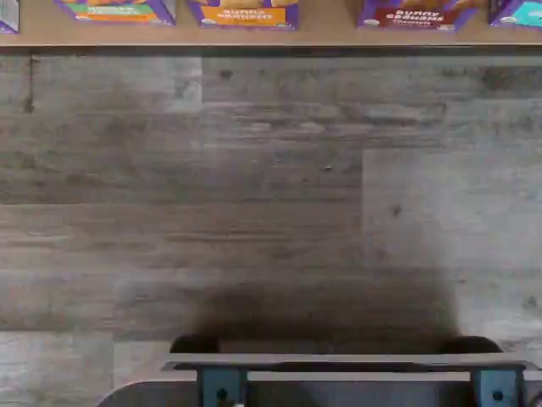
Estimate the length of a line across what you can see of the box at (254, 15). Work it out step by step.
True size ≈ 13.5 cm
Endpoints: (195, 15), (298, 15)
Size in pixels = 298 - 195 = 103 px
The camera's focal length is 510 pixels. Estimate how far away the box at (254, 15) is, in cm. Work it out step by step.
Depth = focal length × true size / size in pixels = 510 × 13.5 / 103 = 66.8 cm
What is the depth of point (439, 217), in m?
0.785
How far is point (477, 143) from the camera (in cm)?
78.2
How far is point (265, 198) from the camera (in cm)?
79.1
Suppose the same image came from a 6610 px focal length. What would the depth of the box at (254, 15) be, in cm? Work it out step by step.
Depth = focal length × true size / size in pixels = 6610 × 13.5 / 103 = 866.4 cm
